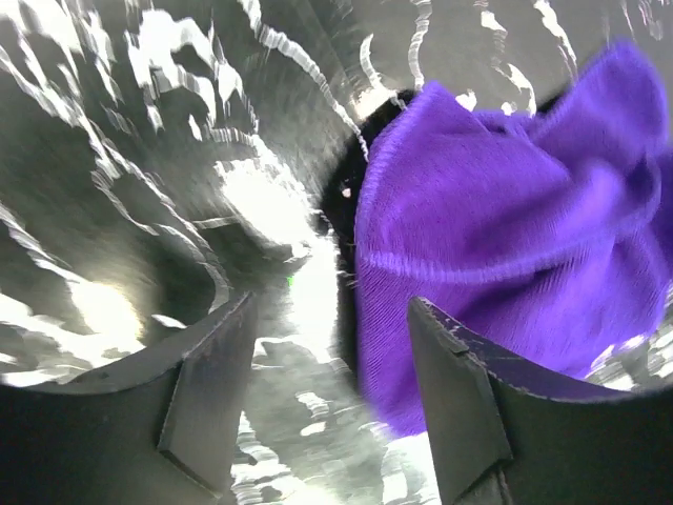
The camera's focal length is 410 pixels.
**Question:** At which pixel can you see a purple towel, and how far away, in metres?
**Answer:** column 505, row 231, 0.184 m

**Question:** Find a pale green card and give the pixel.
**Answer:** I can't tell, because I don't see any pale green card.

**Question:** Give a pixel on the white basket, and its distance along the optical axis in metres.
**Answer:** No white basket in view, so I can't say.

**Question:** Which object lies further away from the lens, the point at column 462, row 31 or the point at column 431, row 150? Answer in a sentence.
**Answer:** The point at column 462, row 31 is the farther one.

